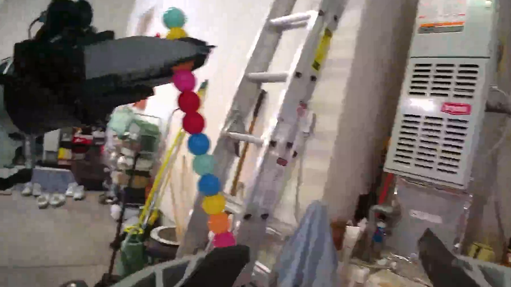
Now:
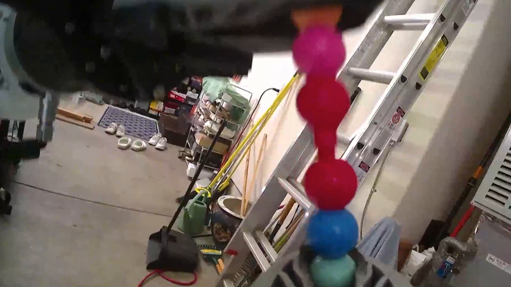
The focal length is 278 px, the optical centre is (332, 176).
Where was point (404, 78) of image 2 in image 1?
[298, 74]
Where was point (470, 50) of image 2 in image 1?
[354, 36]
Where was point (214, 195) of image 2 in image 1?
[146, 230]
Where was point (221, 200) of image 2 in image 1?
[154, 233]
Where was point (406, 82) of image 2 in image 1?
[301, 77]
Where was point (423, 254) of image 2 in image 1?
[357, 227]
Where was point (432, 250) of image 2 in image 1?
[364, 220]
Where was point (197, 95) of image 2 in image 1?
[103, 134]
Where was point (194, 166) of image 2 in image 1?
[118, 207]
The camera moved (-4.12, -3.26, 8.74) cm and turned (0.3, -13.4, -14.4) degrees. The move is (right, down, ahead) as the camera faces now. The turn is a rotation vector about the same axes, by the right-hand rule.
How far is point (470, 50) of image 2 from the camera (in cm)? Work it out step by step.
In image 1: (354, 36)
Lens distortion: too large to triangulate
Depth: about 116.5 cm
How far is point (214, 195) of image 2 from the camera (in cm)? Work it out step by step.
In image 1: (146, 230)
Lens distortion: too large to triangulate
Depth: about 218.9 cm
